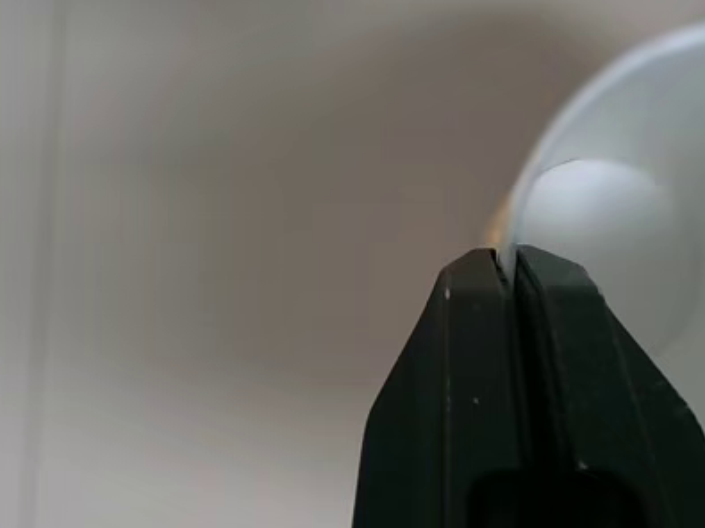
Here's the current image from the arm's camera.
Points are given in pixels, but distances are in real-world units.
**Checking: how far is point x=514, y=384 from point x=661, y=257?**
My estimate is 9.2 cm.

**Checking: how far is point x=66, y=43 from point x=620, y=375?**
My estimate is 20.6 cm.

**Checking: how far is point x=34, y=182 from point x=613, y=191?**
My estimate is 17.1 cm.

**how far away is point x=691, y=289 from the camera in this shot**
I'd say 14.3 cm.

